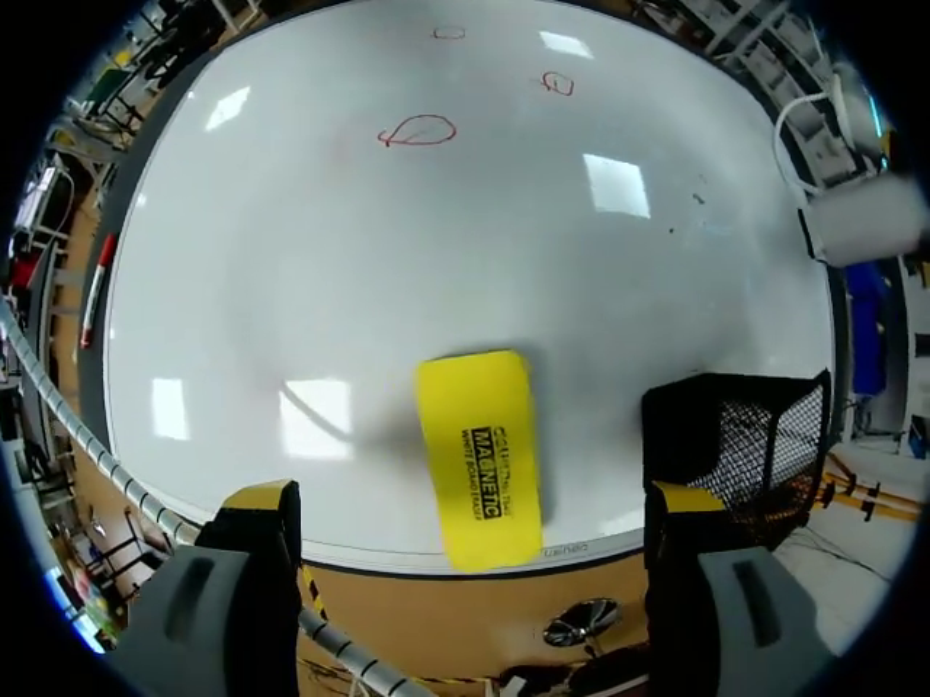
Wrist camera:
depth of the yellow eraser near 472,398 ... 13.1 cm
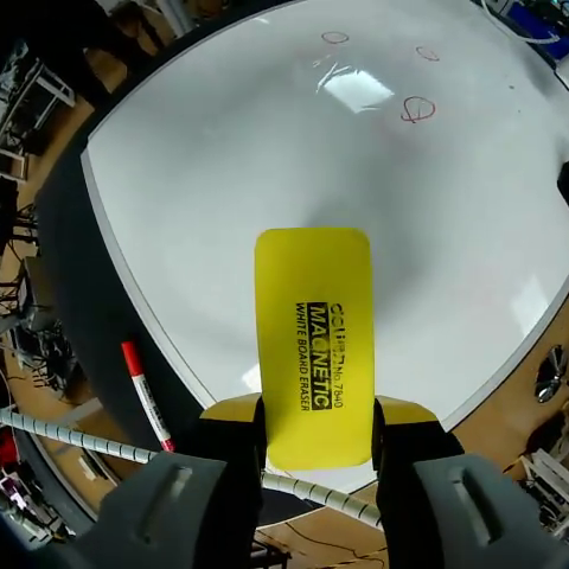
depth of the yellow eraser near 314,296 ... 9.3 cm
